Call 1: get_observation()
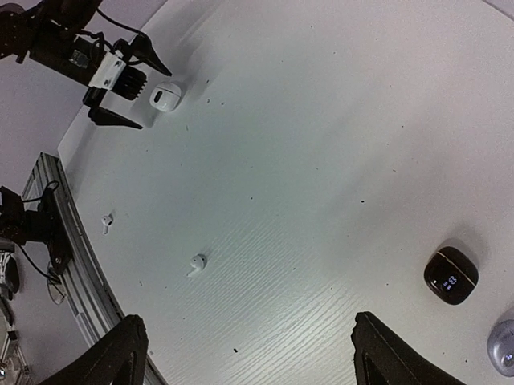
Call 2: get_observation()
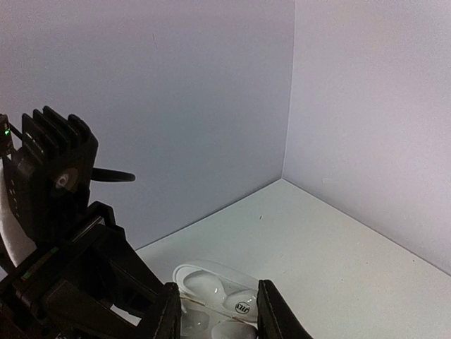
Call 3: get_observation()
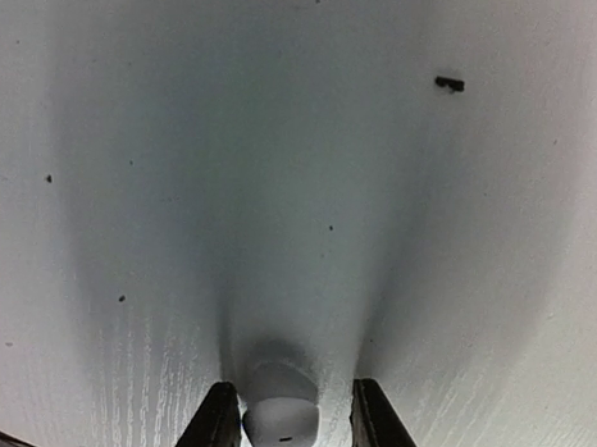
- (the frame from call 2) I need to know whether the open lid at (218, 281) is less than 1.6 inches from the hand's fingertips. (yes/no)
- yes
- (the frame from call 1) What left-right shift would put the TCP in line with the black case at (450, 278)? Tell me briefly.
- Close to 7.1 inches to the right.
